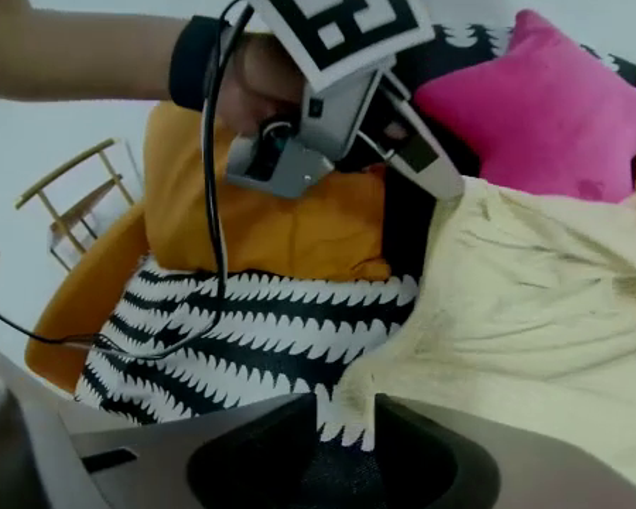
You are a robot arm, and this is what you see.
Camera-to-point at (x=320, y=211) range? Tell me briefly.
Answer:
The point at (x=320, y=211) is at a depth of 9.1 inches.
If you measured from the camera, would the point at (x=443, y=99) or the point at (x=332, y=463) be closer? Use a full sentence.
Answer:
Of the point at (x=443, y=99) and the point at (x=332, y=463), the shallower in depth is the point at (x=332, y=463).
Can you measure the point at (x=443, y=99) to the point at (x=332, y=463)? Use a full sentence.
Answer:
distance from the point at (x=443, y=99) to the point at (x=332, y=463) is roughly 16.6 inches
What's the camera depth reading for the point at (x=356, y=330)? Use a full sentence.
Answer:
The photo places the point at (x=356, y=330) at a depth of 7.9 inches.
How far do you reckon the point at (x=346, y=307) is from the point at (x=339, y=413)? Use a full sentence.
Answer:
The segment joining the point at (x=346, y=307) and the point at (x=339, y=413) has a length of 4.3 inches.
What's the distance to the point at (x=339, y=413) from the camera position? Use a full sentence.
Answer:
The camera is separated from the point at (x=339, y=413) by 5.7 inches.
